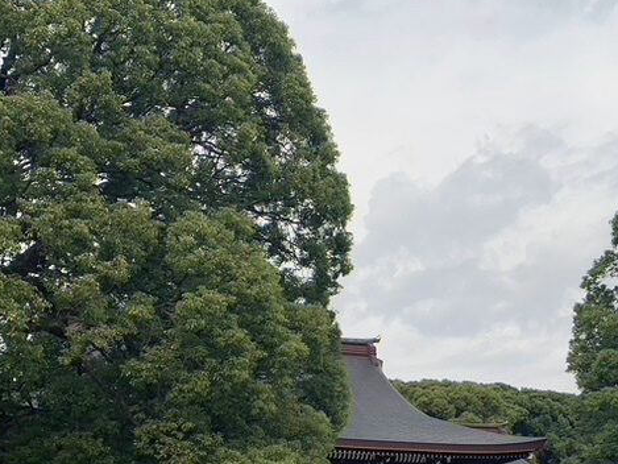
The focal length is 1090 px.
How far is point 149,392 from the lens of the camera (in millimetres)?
20018

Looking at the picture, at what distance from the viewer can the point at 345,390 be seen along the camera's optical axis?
78.7 feet

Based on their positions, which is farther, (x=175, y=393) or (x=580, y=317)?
(x=580, y=317)

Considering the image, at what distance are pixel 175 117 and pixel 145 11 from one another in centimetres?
219

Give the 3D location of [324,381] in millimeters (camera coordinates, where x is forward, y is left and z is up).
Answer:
(23293, -337, -3188)

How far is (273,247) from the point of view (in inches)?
937

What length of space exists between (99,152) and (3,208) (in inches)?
74.5

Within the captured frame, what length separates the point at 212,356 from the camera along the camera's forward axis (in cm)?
1902

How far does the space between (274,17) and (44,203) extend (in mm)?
7872

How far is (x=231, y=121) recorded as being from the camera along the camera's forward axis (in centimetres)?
2215

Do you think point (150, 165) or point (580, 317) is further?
point (580, 317)

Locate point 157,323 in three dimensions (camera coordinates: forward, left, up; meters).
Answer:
(19.43, 2.61, -1.60)

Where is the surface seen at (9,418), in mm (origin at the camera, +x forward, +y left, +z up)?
(20189, 5291, -3346)

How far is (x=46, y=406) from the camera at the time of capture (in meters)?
19.6

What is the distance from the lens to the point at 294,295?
2323 cm

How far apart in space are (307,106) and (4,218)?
25.8ft

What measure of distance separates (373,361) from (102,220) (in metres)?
25.2

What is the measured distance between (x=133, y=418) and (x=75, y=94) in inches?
229

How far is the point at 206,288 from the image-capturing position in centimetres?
1932

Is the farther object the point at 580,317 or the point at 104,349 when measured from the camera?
the point at 580,317

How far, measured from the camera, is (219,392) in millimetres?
19238
